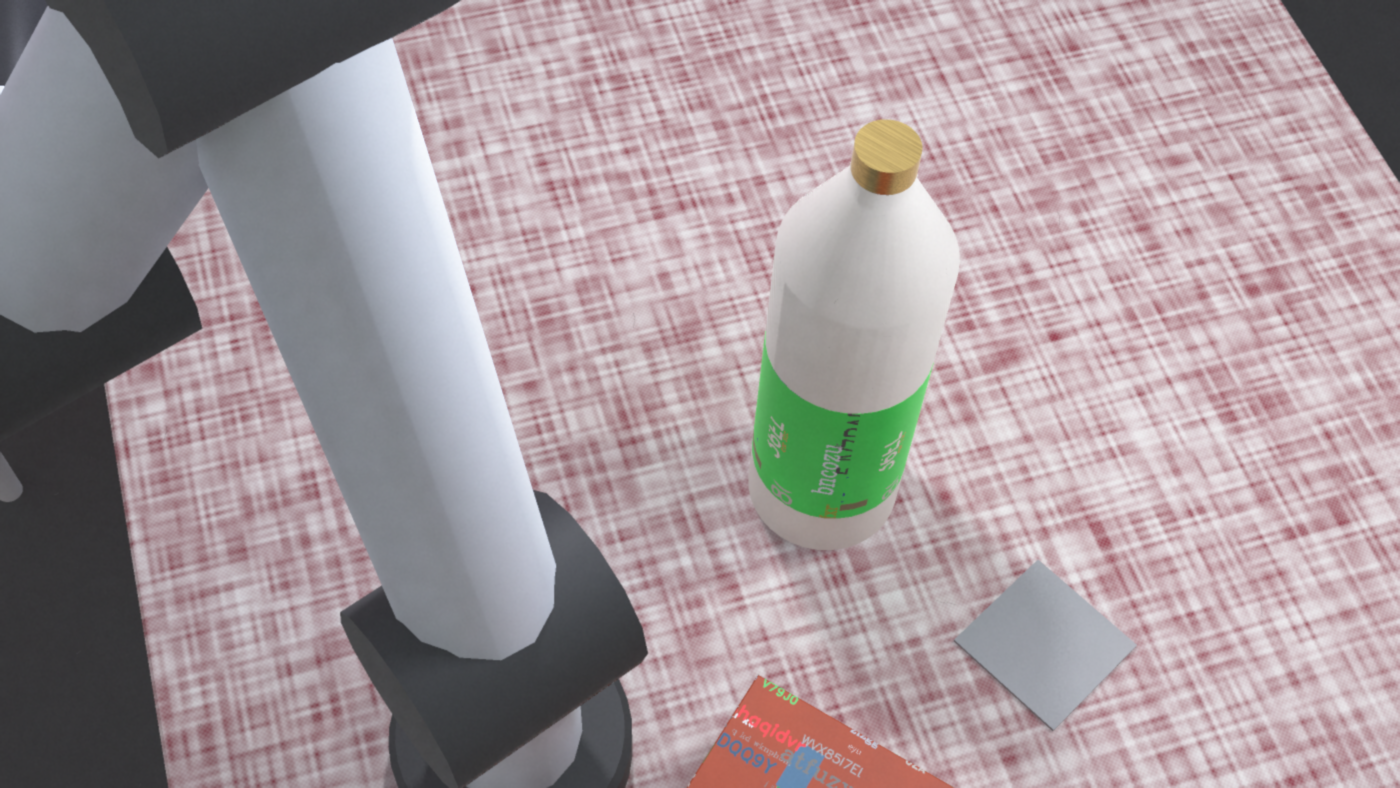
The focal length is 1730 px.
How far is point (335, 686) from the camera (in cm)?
94.6
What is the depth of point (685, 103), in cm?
117.1
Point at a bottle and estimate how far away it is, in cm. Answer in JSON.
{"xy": [850, 343], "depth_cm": 81.3}
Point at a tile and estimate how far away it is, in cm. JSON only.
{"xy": [1045, 644], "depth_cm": 97.0}
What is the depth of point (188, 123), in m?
0.507
